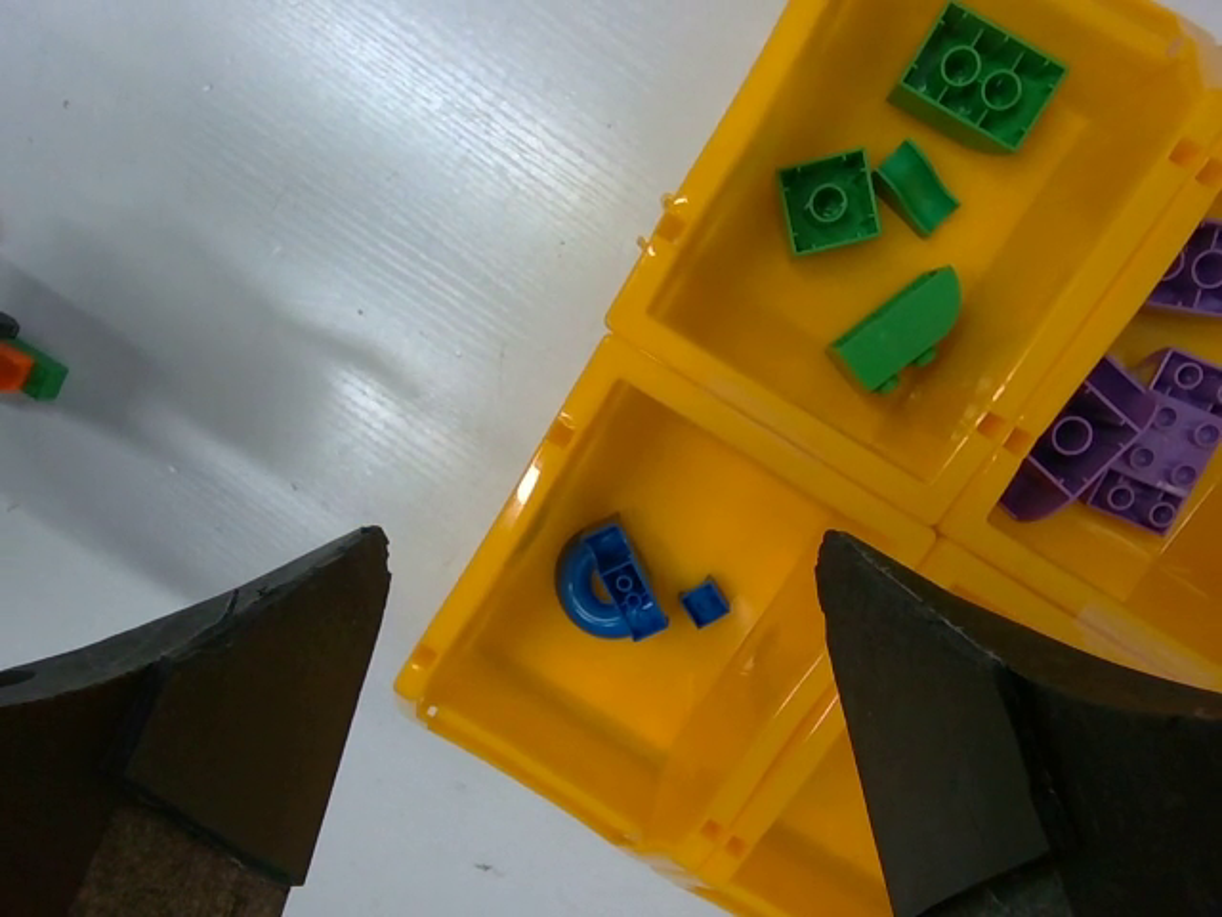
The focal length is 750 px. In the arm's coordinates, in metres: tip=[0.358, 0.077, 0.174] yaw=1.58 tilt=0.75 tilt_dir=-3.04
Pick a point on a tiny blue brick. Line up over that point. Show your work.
Tiny blue brick: pixel (707, 602)
Going straight down, the gripper lands at: (652, 450)
Gap right in the image ≈ 0.023 m
Gap up in the image ≈ -0.062 m
Image right, in the arm's axes = (cos(yaw), sin(yaw)) = (cos(1.58), sin(1.58)) = (-0.009, 1.000)
Image up, in the arm's axes = (-sin(yaw), cos(yaw)) = (-1.000, -0.009)
Move = gap right · image right + gap up · image up = 0.023 · (-0.009, 1.000) + (-0.062) · (-1.000, -0.009) = (0.062, 0.024) m
Goal = tip + move = (0.358, 0.077) + (0.062, 0.024) = (0.420, 0.101) m
Length of the move = √(0.062² + 0.024²) = 0.066 m
Lined up before moving (within 0.02 m)? 0.066 ≥ 0.02, so no
